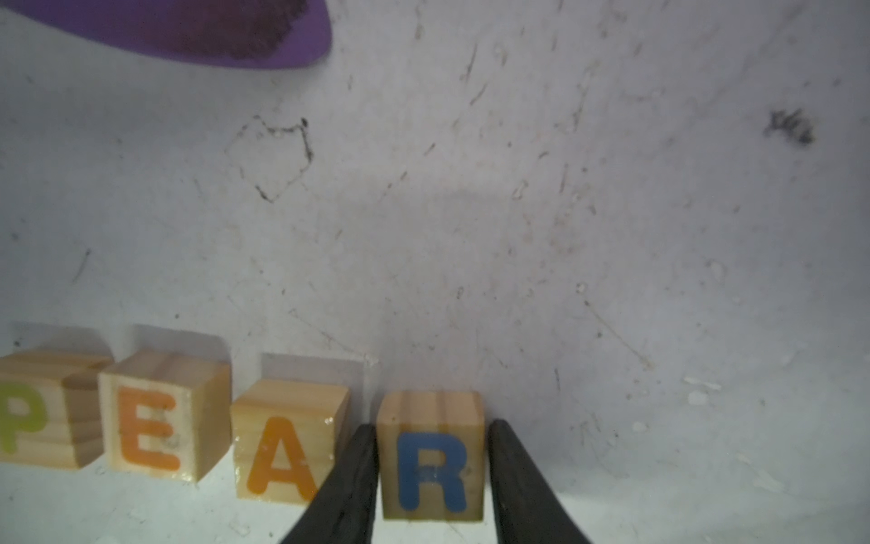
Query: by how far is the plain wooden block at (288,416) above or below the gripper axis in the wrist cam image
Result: 0.5 in up
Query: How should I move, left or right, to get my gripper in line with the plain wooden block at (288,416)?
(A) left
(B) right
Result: A
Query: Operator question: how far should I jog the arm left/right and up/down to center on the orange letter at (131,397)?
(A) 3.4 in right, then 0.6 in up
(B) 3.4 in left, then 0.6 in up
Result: B
